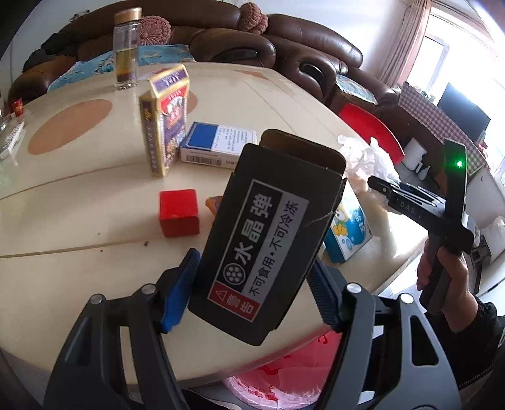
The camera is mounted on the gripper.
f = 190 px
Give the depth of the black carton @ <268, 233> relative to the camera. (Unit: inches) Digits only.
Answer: 3.2
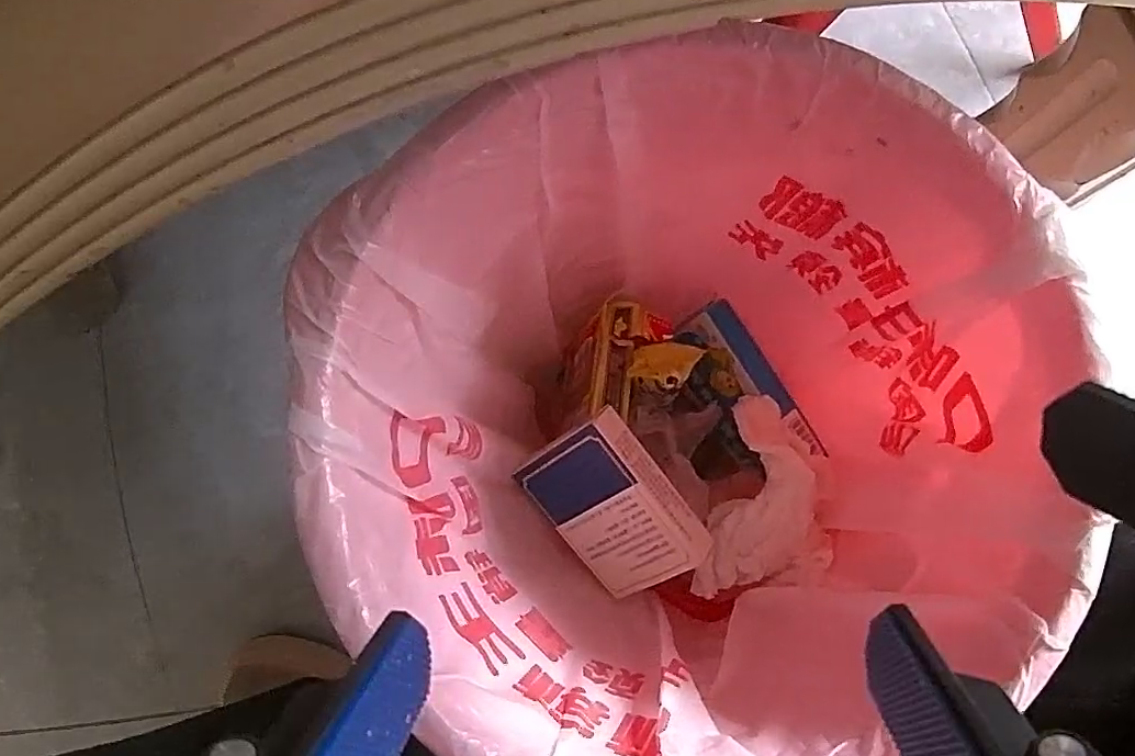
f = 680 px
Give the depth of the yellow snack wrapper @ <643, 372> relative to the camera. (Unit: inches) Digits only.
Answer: 13.4
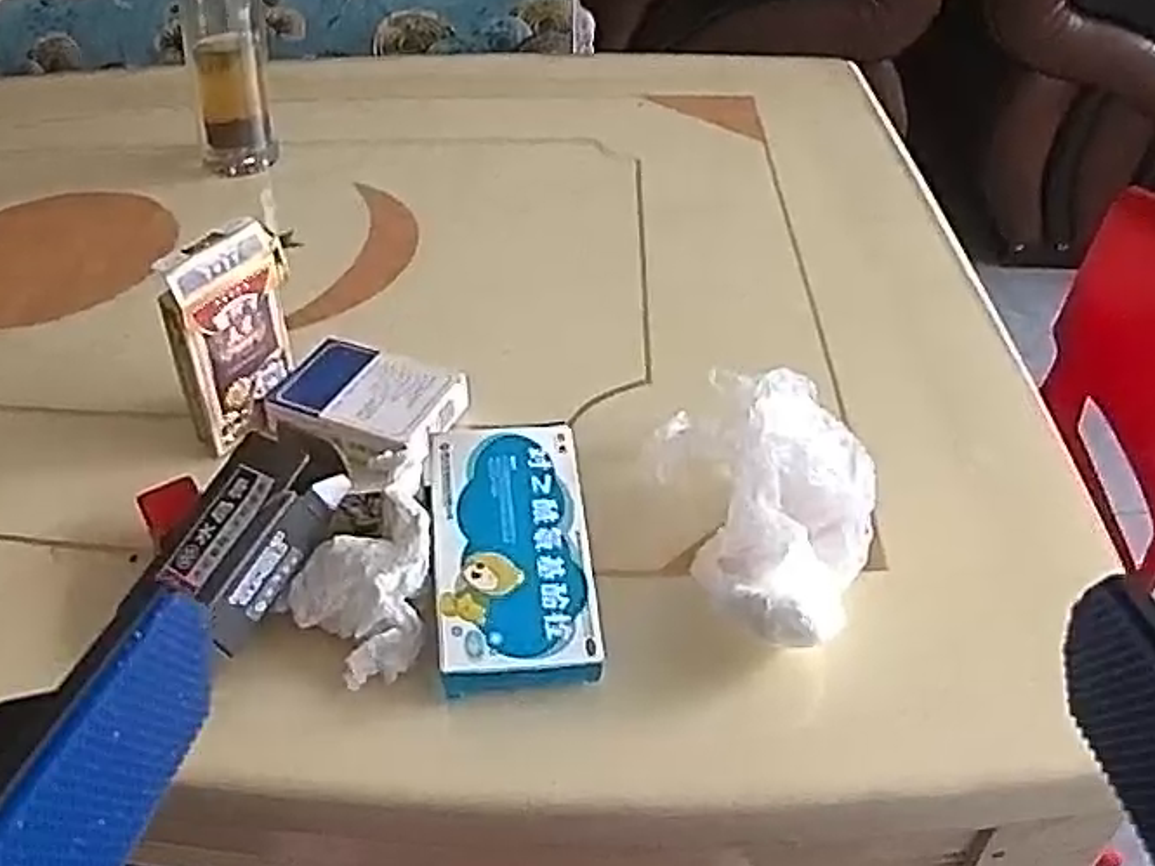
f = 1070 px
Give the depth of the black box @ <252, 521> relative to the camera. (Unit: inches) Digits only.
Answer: 15.6
